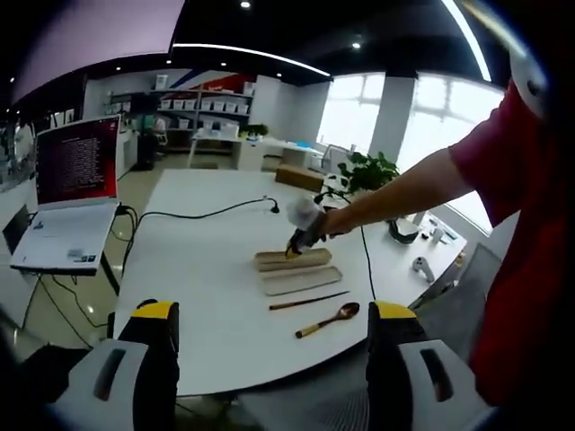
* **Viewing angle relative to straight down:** 64 deg
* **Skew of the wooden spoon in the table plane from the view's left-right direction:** 31 deg
